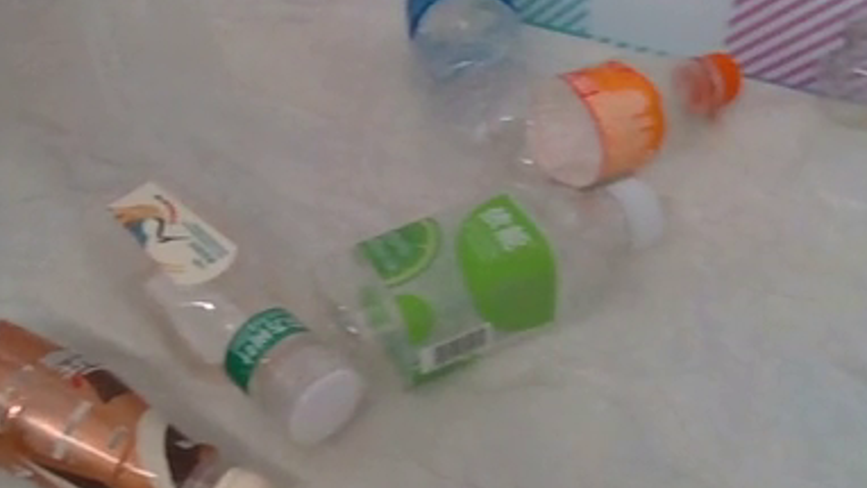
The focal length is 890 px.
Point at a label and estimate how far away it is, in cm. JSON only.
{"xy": [178, 239], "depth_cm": 40.5}
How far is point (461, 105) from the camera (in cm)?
53.1
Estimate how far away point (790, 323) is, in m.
0.400
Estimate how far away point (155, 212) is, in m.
0.420
